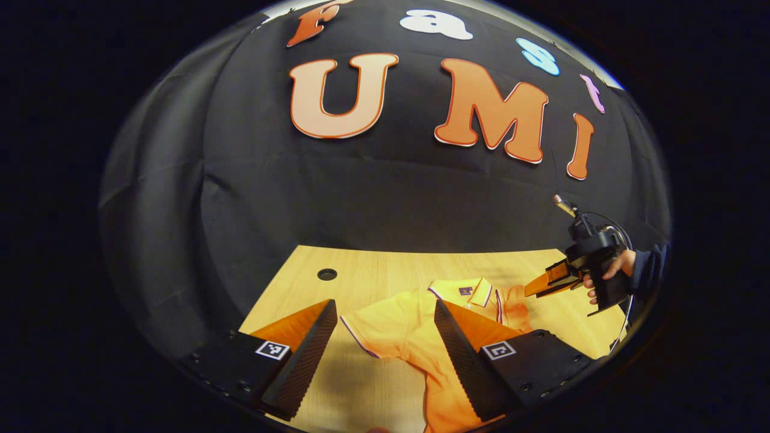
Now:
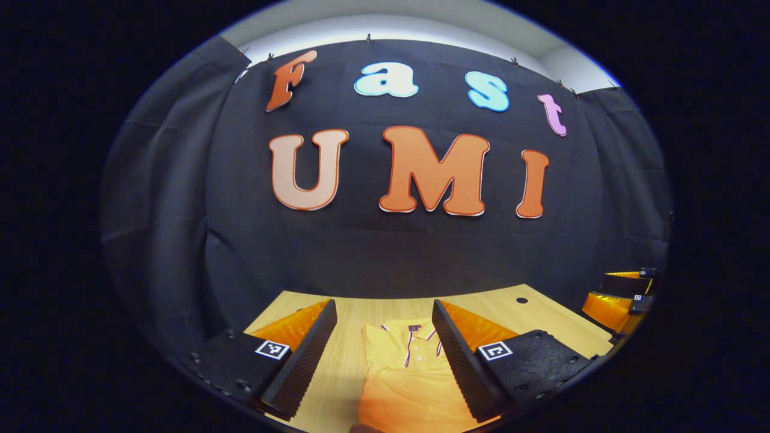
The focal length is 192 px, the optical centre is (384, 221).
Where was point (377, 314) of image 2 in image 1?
[417, 272]
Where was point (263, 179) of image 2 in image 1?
[278, 111]
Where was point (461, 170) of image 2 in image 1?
[524, 114]
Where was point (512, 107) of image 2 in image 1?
[562, 74]
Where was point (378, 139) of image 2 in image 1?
[434, 67]
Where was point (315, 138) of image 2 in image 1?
[354, 61]
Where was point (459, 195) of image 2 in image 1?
[520, 138]
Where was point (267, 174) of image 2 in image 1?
[285, 104]
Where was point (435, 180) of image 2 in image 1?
[498, 117]
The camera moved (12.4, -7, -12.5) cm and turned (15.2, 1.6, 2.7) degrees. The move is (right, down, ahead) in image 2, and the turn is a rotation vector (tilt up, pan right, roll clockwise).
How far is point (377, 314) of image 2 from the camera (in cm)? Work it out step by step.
Match in image 1: (417, 272)
Lens distortion: too large to triangulate
Depth by eye: about 60.6 cm
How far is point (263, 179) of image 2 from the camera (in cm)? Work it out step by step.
Match in image 1: (278, 111)
Lens distortion: too large to triangulate
Depth by eye: about 61.1 cm
